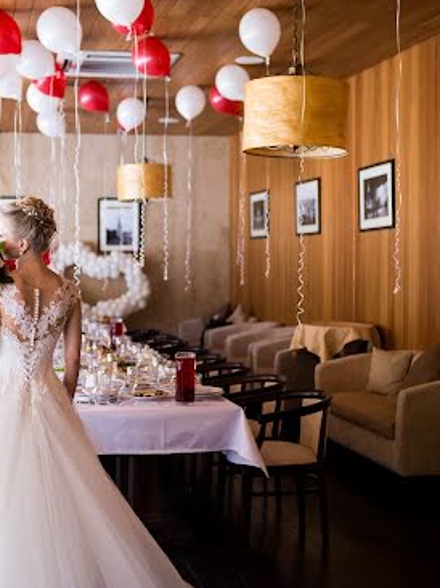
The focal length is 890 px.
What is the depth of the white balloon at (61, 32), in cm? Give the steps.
Opposite edges: (64, 7), (64, 59)
True size ≈ 33.7 cm
Size in pixels = 59 - 7 = 52 px
Depth = focal length * true size / size in pixels = 890 * 33.7 / 52 = 576.8 cm
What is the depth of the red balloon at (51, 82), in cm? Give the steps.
Opposite edges: (57, 67), (57, 98)
True size ≈ 26.5 cm
Size in pixels = 98 - 67 = 31 px
Depth = focal length * true size / size in pixels = 890 * 26.5 / 31 = 760.8 cm
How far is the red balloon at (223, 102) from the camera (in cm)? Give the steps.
Opposite edges: (208, 95), (242, 114)
True size ≈ 37.3 cm
Size in pixels = sqrt((242 - 208)^2 + (114 - 95)^2) = 39 px
Depth = focal length * true size / size in pixels = 890 * 37.3 / 39 = 851.2 cm
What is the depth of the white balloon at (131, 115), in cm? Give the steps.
Opposite edges: (131, 97), (131, 132)
True size ≈ 33.7 cm
Size in pixels = 132 - 97 = 35 px
Depth = focal length * true size / size in pixels = 890 * 33.7 / 35 = 856.9 cm
